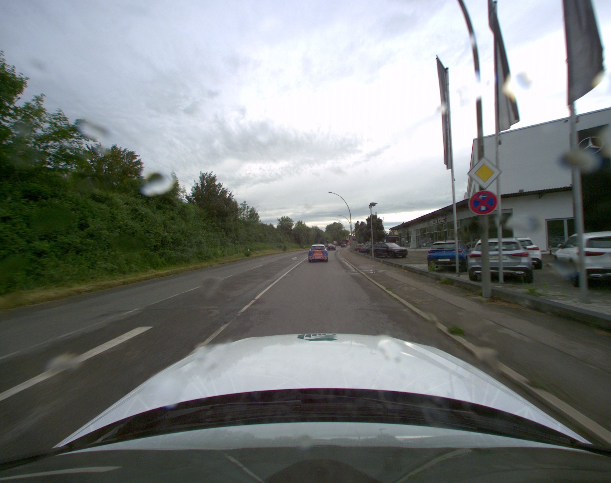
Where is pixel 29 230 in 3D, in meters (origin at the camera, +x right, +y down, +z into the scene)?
(-11.06, -0.44, 10.03)

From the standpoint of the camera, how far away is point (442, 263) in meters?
11.9

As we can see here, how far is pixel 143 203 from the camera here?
1940cm

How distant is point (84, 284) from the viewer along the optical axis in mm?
10482

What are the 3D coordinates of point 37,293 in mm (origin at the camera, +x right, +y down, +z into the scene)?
(-9184, 1776, 8553)

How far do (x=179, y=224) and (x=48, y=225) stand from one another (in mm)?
9347

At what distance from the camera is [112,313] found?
5.94m

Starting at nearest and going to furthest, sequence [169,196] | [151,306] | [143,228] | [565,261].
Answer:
[151,306]
[565,261]
[143,228]
[169,196]

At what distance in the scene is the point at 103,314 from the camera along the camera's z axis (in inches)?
229

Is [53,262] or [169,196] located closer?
[53,262]

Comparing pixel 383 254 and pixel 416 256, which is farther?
pixel 383 254

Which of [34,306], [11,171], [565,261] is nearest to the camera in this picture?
[34,306]

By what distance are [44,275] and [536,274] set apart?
19277 mm

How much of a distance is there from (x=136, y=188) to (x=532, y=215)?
110 feet

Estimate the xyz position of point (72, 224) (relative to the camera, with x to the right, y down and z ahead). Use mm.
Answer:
(-10910, -764, 11612)

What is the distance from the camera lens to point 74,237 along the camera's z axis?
11.6m

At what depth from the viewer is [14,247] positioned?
923 cm

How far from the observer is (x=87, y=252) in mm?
12068

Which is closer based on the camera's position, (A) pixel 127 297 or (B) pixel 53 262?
(A) pixel 127 297

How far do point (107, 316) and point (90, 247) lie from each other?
8.92m

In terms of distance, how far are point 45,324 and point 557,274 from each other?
51.4 feet

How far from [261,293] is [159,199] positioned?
17.6 m

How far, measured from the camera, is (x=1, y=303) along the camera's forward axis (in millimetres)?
6899
